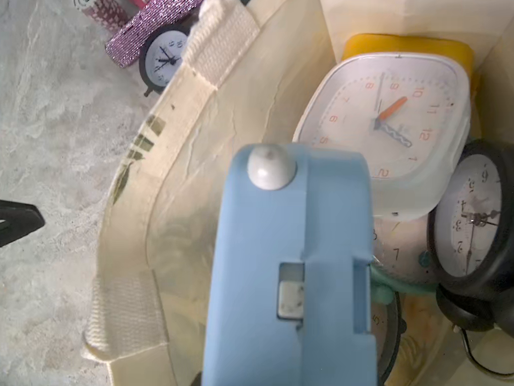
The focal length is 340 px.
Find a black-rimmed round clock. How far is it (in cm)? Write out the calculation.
Position in the image: (160, 57)
Edge pixels: (151, 91), (170, 24)
Span in the image = √((170 - 151)² + (91 - 24)²) = 70 px
Real span ≈ 8.6 cm
Depth = focal length × real span / span in the image = 340 × 8.6 / 70 = 41.8 cm
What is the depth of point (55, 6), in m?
0.55
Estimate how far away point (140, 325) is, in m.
0.17
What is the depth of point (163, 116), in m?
0.18
